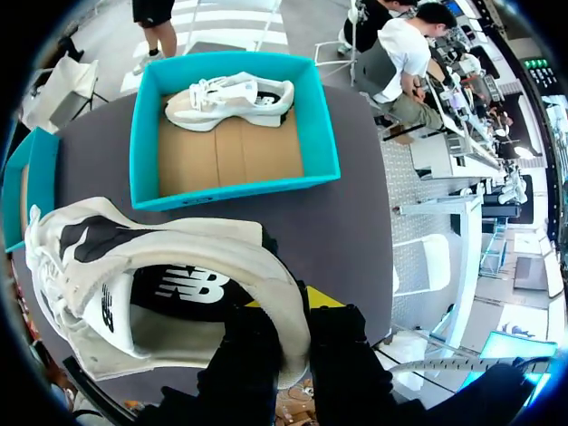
| lens-to-point (x=333, y=130) distance | 51.4 cm |
| point (x=247, y=84) z distance from camera | 32.2 cm |
| measured depth of point (x=216, y=211) | 40.9 cm |
| point (x=342, y=63) depth from viewpoint | 140.5 cm |
| point (x=216, y=211) distance from point (x=342, y=63) | 192.6 cm |
